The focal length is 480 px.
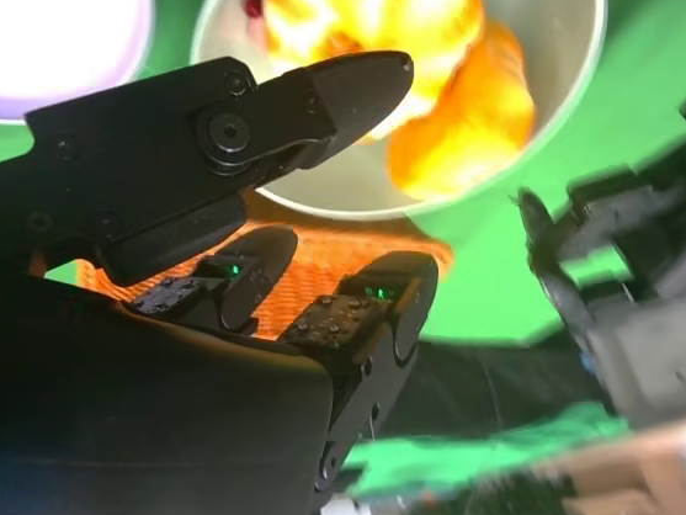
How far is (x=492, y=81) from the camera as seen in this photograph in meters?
0.26

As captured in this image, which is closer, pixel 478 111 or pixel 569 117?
pixel 478 111

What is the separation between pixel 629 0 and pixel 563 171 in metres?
0.16

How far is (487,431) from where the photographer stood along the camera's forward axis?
101.0 cm

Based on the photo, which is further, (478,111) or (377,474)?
(377,474)

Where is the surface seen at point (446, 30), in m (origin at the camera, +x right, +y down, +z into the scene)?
(0.050, -0.111, 0.234)

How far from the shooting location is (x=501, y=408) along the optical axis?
3.351ft

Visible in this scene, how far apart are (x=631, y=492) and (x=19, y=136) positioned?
8.224 feet

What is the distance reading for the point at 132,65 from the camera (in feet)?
0.93

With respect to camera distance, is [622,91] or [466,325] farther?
[466,325]

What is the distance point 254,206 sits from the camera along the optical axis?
1.205ft

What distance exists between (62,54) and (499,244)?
43.4 centimetres

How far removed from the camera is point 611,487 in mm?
2081

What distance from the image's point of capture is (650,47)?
0.34 m

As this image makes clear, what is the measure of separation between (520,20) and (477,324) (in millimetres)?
490

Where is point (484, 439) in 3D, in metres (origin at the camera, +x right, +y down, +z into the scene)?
(0.298, 0.382, 1.002)

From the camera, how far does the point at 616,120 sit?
393mm
